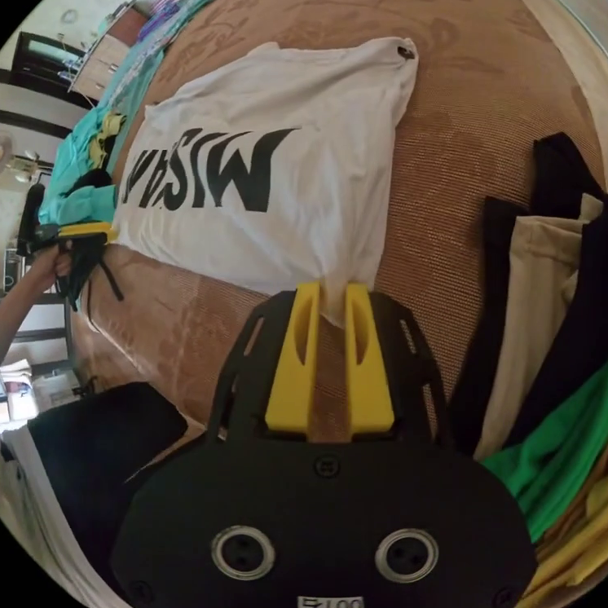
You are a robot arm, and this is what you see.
**Can you tell how far point <363, 454> is from the camera, in cm? Digits only.**
4.8

**Determine the distance from point <415, 484> to point <377, 413>. [cm] Digits only.**
2.5

**does point <304, 475> exceed 3.1 centimetres in distance from the camera**
Yes.

